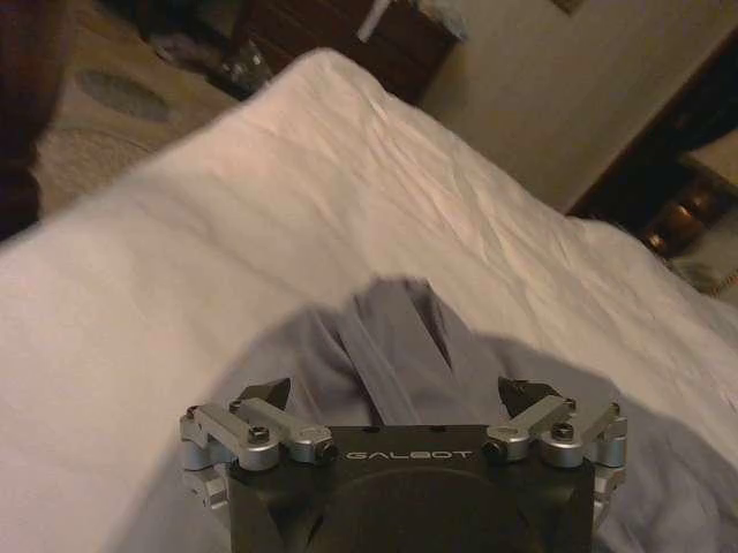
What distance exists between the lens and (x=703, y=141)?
9.822 feet

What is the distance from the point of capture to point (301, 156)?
60.1cm

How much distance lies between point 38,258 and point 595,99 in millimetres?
3783

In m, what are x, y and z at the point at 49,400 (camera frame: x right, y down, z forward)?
(-0.151, 0.056, 0.211)

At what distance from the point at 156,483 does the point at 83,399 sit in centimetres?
5.6

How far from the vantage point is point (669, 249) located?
94.45 inches

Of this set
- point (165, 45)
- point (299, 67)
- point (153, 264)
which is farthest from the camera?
point (165, 45)

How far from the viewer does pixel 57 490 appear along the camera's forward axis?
0.186 m

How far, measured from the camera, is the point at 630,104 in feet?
10.848

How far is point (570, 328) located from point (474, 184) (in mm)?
541

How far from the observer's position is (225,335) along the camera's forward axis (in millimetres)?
298

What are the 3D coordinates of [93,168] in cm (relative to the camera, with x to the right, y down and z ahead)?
(-86.2, -35.2, 140.5)

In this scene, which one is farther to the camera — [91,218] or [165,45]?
[165,45]

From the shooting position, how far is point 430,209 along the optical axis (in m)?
0.748

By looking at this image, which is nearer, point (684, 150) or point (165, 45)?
point (165, 45)

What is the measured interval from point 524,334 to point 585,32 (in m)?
3.307

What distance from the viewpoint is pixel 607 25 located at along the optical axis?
304.8cm

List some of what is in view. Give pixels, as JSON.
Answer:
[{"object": "collar", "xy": [398, 339]}]
